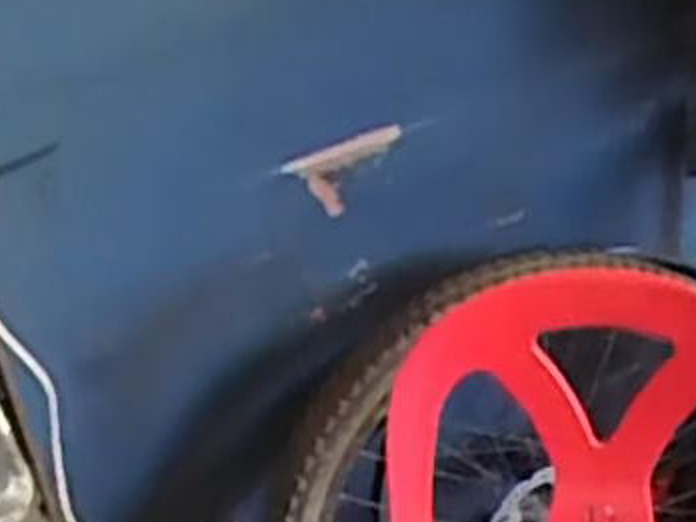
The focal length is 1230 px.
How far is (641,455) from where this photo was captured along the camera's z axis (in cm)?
115.2

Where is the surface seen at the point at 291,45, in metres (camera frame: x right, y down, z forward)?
(-0.045, -0.185, 1.108)

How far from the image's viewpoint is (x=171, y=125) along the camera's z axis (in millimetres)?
1223

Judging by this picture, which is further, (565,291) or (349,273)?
(349,273)

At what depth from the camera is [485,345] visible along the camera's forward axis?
1105 millimetres

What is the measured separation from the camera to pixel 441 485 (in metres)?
1.428

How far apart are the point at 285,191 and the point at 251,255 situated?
8.3cm

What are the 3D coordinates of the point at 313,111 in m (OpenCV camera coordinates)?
(-0.031, -0.145, 1.243)

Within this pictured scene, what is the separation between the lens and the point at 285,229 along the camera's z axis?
1387 millimetres

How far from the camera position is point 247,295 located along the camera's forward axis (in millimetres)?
1433

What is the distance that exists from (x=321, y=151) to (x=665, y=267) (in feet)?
1.543

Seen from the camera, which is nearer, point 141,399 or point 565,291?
point 565,291

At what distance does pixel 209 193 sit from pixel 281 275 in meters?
0.139

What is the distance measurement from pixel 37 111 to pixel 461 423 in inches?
23.48

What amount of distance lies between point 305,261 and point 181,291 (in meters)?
0.141

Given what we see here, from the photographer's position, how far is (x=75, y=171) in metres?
1.270

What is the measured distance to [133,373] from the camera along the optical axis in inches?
56.42

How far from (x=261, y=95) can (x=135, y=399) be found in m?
0.421

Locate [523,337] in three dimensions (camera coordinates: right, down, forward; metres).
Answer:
(0.157, 0.068, 1.099)

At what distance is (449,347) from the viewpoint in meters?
1.109
